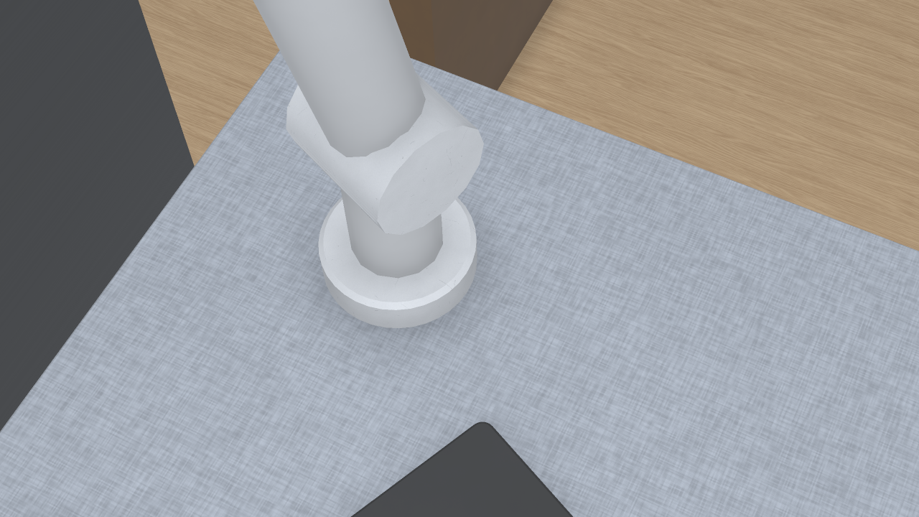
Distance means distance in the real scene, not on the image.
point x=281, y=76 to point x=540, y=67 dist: 121.0cm
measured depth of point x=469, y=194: 103.3cm
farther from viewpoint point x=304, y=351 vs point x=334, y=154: Point x=304, y=351
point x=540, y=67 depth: 226.2cm
